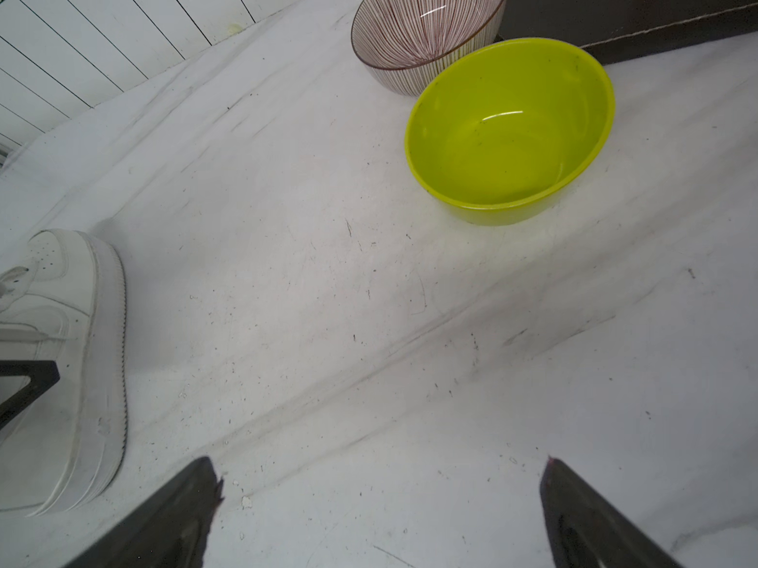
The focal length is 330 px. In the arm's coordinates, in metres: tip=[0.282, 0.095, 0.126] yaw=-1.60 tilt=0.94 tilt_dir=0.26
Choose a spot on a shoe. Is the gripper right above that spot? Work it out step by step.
Shoe: at (72, 352)
Going straight down, the gripper lands at: (449, 460)
Gap right in the picture ≈ -0.314 m
Gap up in the picture ≈ 0.074 m
Picture right, in the arm's axes = (cos(yaw), sin(yaw)) = (cos(-1.60), sin(-1.60)) = (-0.029, -1.000)
Picture up, in the arm's axes = (-sin(yaw), cos(yaw)) = (1.000, -0.029)
Move = gap right × picture right + gap up × picture up = -0.314 × (-0.029, -1.000) + 0.074 × (1.000, -0.029) = (0.083, 0.312) m
Target = tip + move = (0.282, 0.095) + (0.083, 0.312) = (0.365, 0.407) m
Distance to move = √(0.083² + 0.312²) = 0.323 m
Lined up (within 0.02 m)? 0.323 ≥ 0.02, so no
